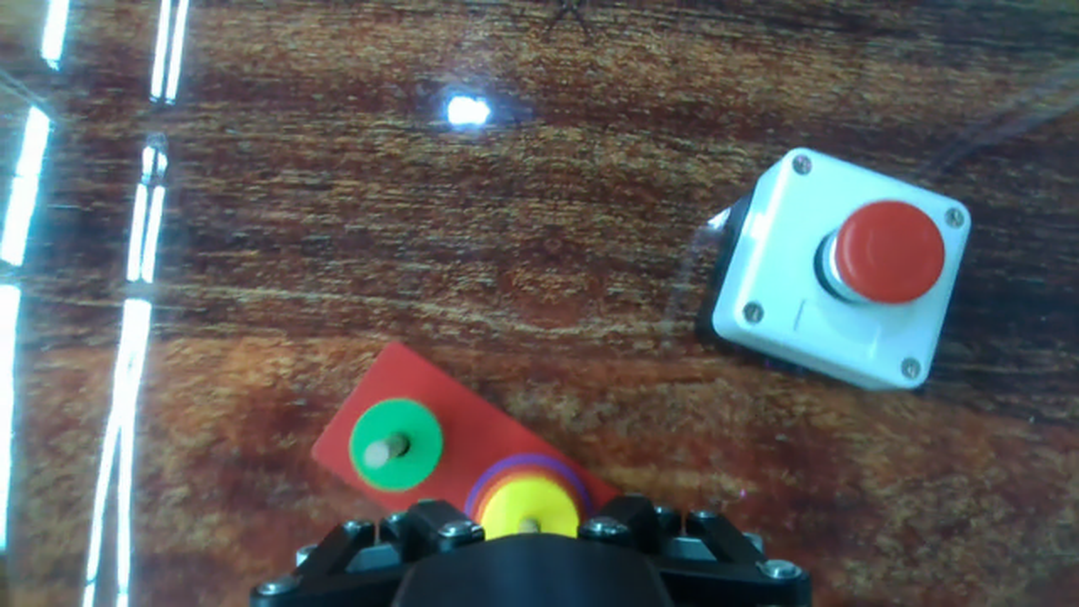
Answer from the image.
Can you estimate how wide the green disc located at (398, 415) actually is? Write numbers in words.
Three centimetres.
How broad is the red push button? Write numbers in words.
Three centimetres.
